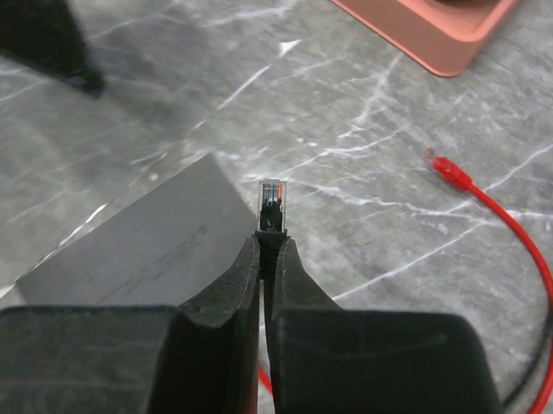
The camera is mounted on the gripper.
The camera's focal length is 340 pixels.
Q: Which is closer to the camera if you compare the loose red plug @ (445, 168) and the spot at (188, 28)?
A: The loose red plug @ (445, 168).
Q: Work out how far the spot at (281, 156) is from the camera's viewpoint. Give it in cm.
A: 27.5 cm.
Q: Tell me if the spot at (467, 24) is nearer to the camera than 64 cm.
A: Yep.
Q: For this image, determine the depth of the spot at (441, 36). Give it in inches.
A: 10.4 in.
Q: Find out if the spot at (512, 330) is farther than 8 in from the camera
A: Yep.
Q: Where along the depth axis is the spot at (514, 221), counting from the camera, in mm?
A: 262 mm.
